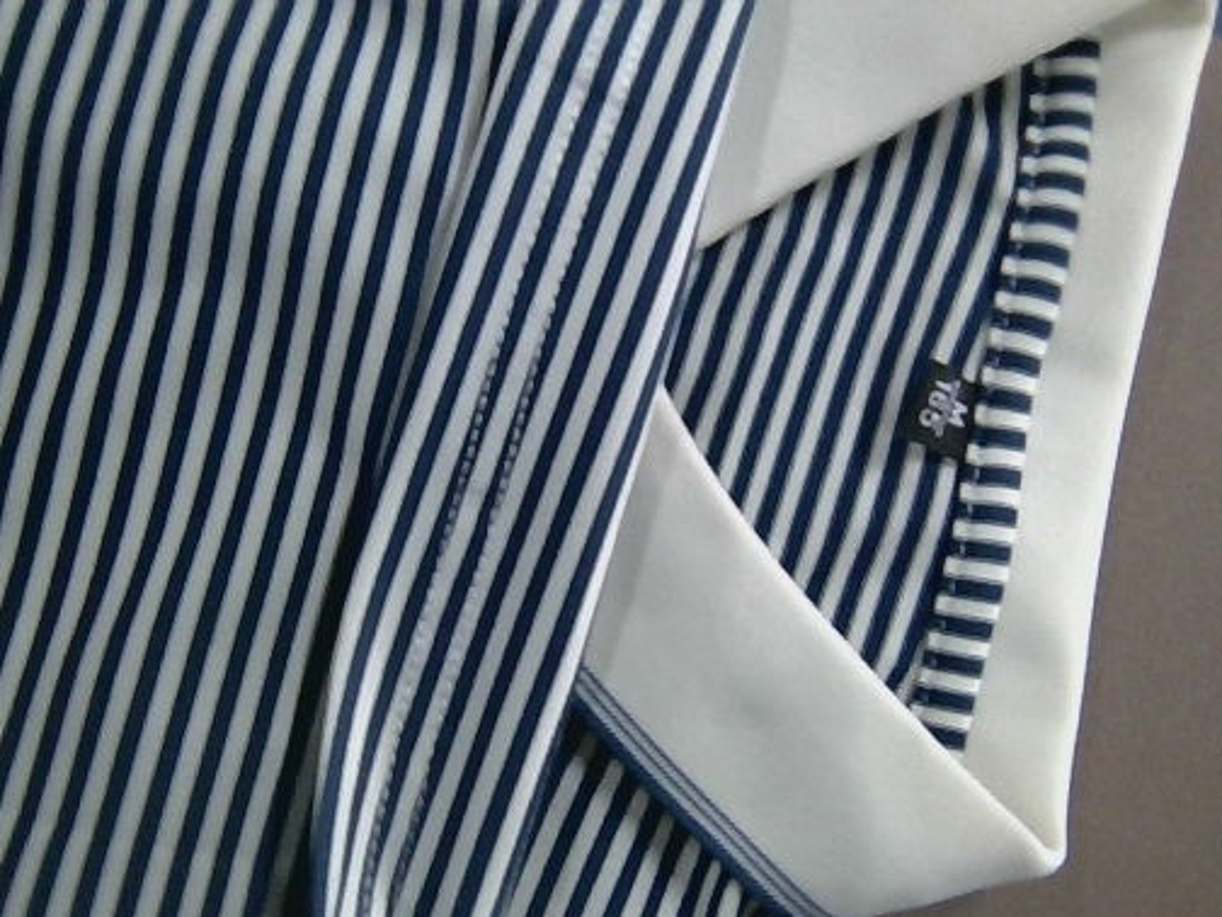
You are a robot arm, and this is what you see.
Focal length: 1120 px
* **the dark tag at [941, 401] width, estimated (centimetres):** 1.3
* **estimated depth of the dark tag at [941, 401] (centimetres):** 19.5
